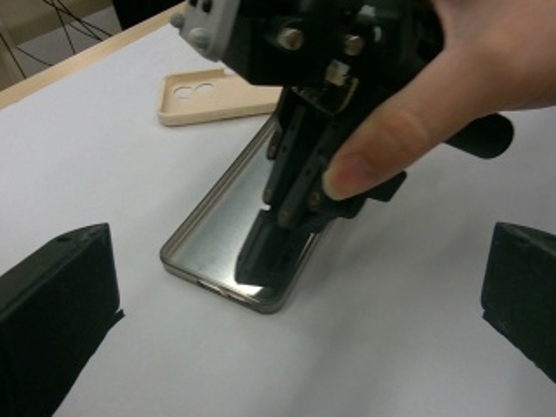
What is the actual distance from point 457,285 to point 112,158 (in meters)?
0.264

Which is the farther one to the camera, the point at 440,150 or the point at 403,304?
the point at 440,150

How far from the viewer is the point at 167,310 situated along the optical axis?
20.3cm

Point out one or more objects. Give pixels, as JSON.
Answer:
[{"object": "phone", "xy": [244, 235]}]

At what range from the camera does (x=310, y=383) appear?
172mm

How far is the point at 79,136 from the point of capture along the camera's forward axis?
1.081ft

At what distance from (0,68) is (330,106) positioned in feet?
5.998

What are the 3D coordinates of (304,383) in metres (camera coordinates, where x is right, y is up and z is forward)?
(0.012, -0.080, 0.172)

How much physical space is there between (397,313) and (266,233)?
0.265 ft

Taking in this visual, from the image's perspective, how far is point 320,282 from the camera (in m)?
0.210

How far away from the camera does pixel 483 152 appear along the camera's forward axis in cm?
18.9

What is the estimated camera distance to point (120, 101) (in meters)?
0.367

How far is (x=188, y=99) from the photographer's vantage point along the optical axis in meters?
0.357

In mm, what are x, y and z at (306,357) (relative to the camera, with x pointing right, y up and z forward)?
(14, -71, 181)

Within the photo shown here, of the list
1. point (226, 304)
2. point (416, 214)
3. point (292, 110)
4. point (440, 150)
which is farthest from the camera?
point (440, 150)

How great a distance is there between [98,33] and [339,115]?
6.326 feet

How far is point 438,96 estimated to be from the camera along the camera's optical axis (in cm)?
12.1

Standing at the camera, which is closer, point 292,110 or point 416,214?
point 292,110
